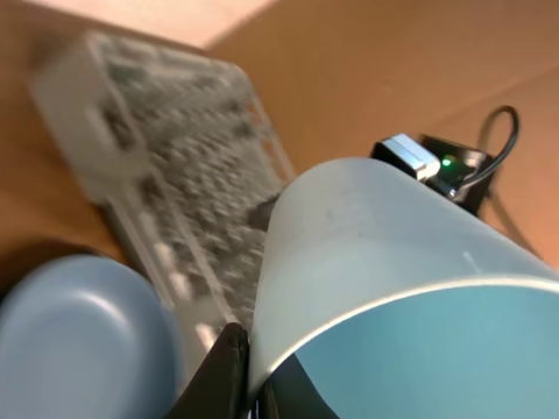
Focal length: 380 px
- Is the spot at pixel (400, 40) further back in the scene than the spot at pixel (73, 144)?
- yes
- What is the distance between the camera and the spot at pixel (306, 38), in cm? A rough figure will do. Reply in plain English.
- Its depth is about 87cm.
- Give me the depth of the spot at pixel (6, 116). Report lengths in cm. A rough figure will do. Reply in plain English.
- Its depth is about 38cm.
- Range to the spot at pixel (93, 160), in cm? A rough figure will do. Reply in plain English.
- Roughly 42cm.
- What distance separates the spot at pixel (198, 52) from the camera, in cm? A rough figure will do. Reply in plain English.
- It's about 94cm away.
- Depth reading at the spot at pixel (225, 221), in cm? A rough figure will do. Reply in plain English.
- 53cm.
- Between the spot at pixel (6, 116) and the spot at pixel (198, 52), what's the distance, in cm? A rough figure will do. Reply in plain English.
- Around 64cm.
